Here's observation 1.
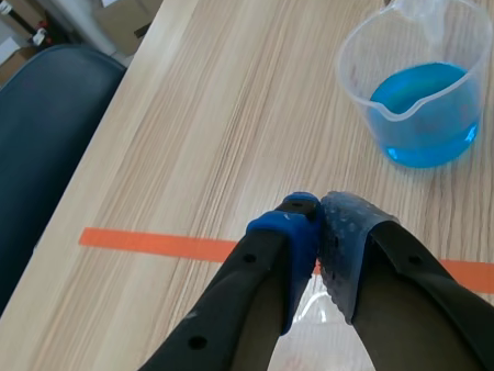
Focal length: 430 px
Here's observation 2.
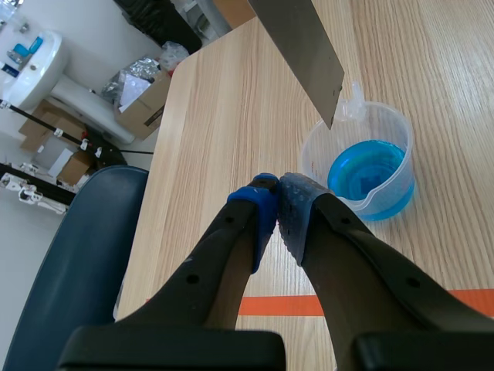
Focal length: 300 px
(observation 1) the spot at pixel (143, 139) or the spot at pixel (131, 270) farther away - the spot at pixel (143, 139)
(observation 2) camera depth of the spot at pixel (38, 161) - 2106 mm
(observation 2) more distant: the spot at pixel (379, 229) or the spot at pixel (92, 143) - the spot at pixel (92, 143)
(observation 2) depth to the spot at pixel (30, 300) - 478 mm
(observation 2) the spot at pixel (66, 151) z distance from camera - 2064 mm
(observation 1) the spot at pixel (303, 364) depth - 276 mm
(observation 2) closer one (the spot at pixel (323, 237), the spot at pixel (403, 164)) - the spot at pixel (323, 237)
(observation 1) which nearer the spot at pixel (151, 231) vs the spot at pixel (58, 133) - the spot at pixel (151, 231)
